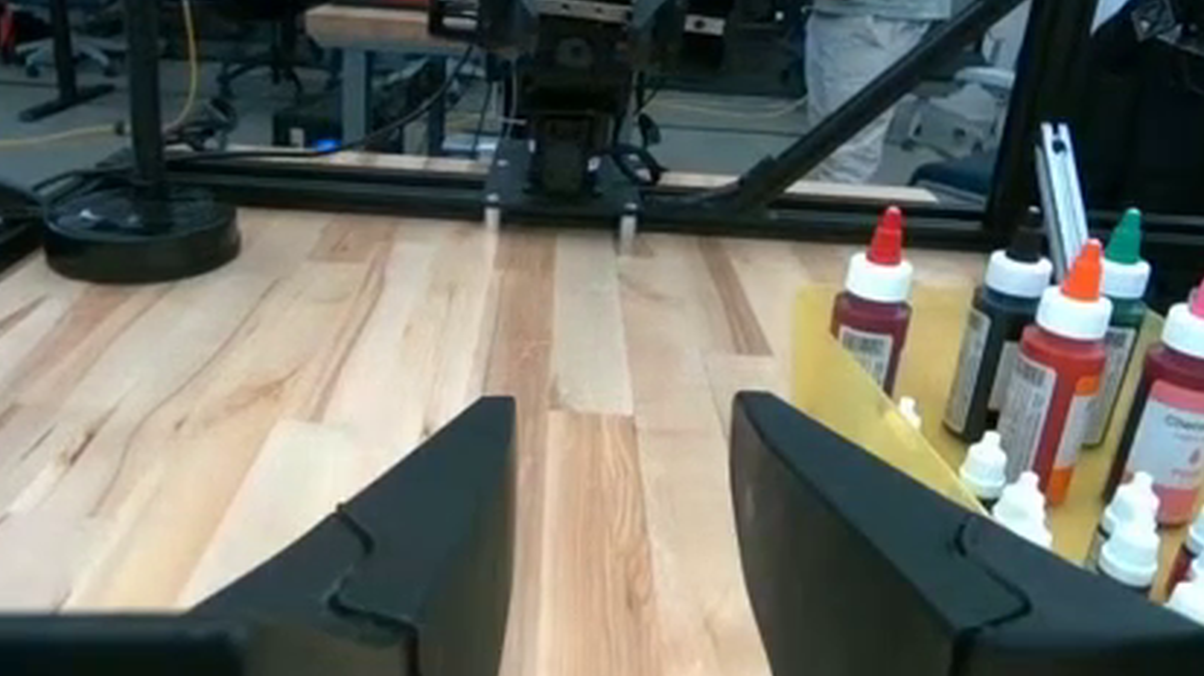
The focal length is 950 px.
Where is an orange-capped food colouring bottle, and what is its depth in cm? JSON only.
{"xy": [1053, 386], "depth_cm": 41.0}
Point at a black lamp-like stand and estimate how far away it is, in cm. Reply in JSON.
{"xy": [147, 228], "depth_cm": 61.7}
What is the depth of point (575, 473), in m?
0.433
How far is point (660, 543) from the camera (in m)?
0.388
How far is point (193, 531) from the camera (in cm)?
37.5
